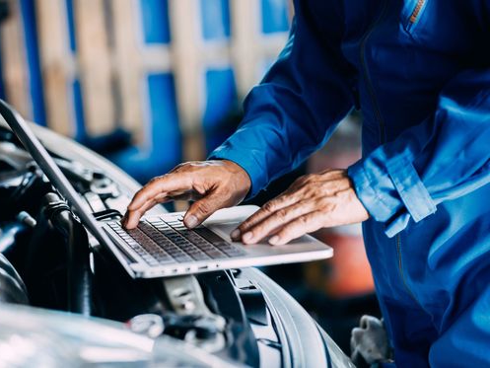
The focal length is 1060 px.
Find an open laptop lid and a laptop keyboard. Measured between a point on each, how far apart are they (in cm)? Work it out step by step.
Open laptop lid: at (55, 175), depth ~ 106.0 cm
Laptop keyboard: at (175, 242), depth ~ 112.4 cm
Gap across the image ~ 13.7 cm
Depth gap = 112.4 - 106.0 = 6.4 cm
Total distance = sqrt(gap across the image**2 + depth gap**2) = sqrt(13.7**2 + 6.4**2) = 15.1 cm
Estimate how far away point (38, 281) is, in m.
1.201
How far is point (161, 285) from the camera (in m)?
1.066
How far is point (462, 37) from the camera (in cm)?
118.2
